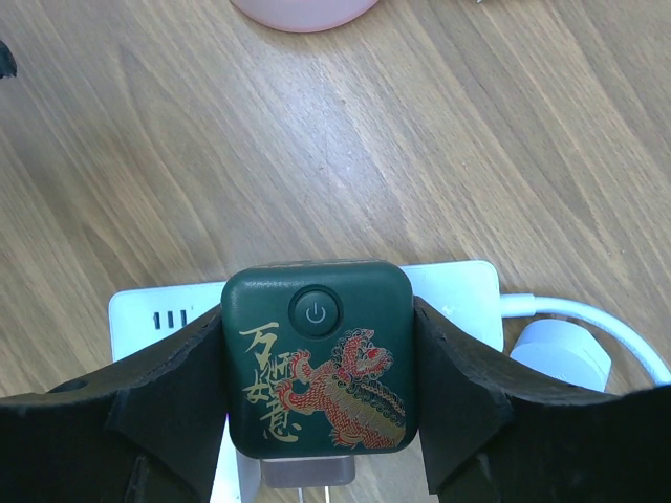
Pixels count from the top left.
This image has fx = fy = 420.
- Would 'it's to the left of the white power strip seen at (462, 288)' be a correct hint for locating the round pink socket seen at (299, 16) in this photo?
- Yes.
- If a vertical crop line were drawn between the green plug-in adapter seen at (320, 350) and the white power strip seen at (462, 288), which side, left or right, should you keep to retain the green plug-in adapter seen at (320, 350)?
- Left.
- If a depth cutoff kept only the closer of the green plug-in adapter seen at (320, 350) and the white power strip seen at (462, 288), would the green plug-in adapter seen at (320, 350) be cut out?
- No.
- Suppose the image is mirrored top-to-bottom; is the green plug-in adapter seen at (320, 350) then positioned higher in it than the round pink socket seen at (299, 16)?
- Yes.
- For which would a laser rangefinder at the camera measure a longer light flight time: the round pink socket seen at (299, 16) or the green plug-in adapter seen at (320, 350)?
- The round pink socket.
